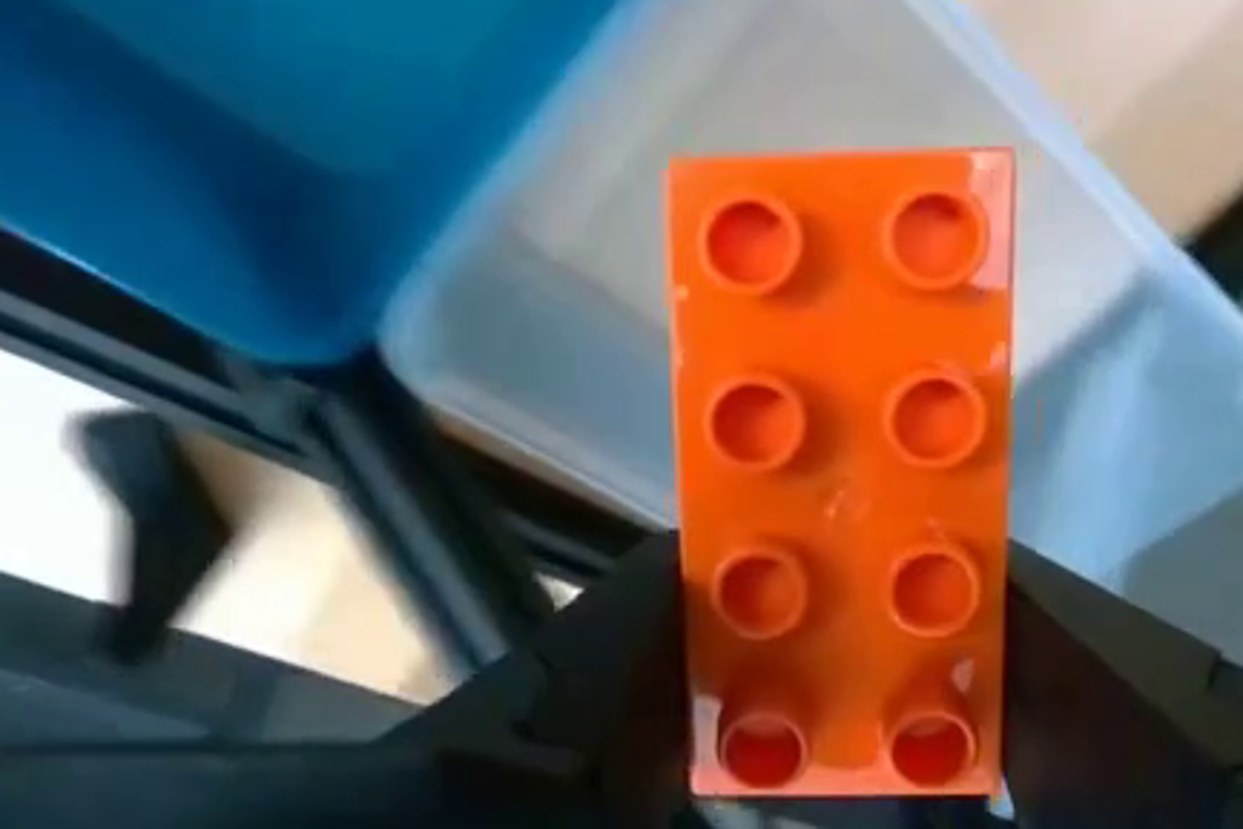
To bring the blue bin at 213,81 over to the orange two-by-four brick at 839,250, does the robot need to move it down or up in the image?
down
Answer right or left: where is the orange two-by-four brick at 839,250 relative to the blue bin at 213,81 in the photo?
right
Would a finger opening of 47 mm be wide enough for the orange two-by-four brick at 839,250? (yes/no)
yes
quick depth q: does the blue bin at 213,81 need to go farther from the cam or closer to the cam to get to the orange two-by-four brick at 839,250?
closer
